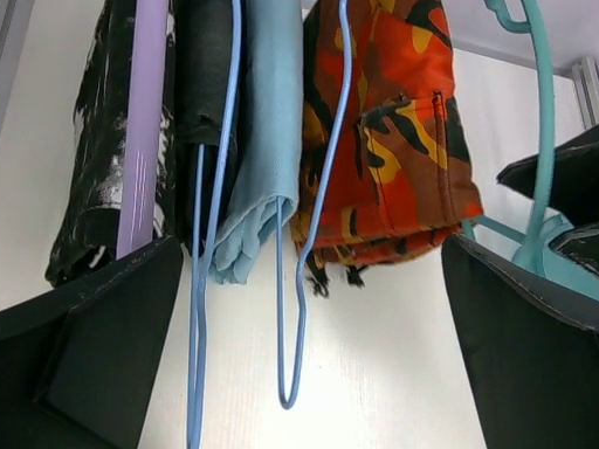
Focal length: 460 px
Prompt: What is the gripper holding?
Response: Nothing

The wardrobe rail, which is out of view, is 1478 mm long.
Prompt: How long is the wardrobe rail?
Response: 1478 mm

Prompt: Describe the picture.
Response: Folded clothes, including black, light-blue and orange camouflage items, hang on plastic hangers against a white surface, with dark gripper fingers at the lower edges.

Prompt: Looking at the image, how far left or right of the fingertips is the light-blue cloth seen at x=270, y=104?
Response: Left: 3.0 centimetres.

Prompt: How far forward until the jaws are level with the light-blue cloth seen at x=270, y=104?
Response: 19.1 centimetres.

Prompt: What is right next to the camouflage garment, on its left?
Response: The light-blue cloth

